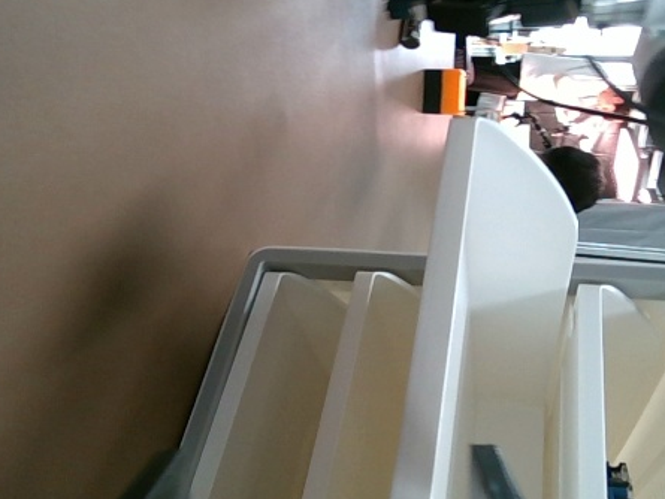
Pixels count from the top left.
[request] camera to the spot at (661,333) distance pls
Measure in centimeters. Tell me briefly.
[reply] Around 34.2 cm.
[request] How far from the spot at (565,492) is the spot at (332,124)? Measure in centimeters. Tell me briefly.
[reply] Close to 37.7 cm.
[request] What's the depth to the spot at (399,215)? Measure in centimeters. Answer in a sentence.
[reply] The spot at (399,215) sits about 90.5 cm away.
